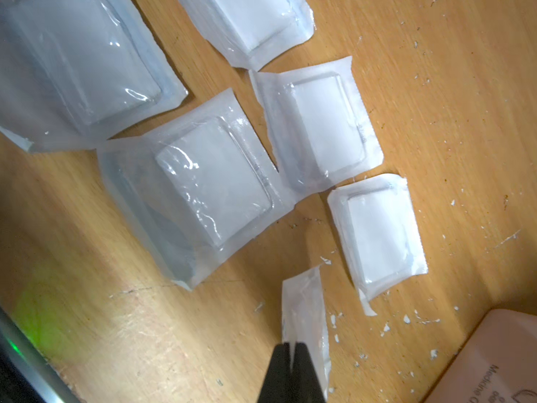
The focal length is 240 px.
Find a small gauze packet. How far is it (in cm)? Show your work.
Position in the image: (372, 210)
Opposite edges: (364, 180), (396, 283)
Span in the image = √((396 - 364)² + (283 - 180)²) = 108 px
True span ≈ 9.7 cm
Distance from the camera = focal length · true span / span in the image = 240 · 9.7 / 108 = 21.6 cm
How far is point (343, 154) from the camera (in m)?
0.221
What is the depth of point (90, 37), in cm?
15.8
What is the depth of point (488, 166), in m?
0.291
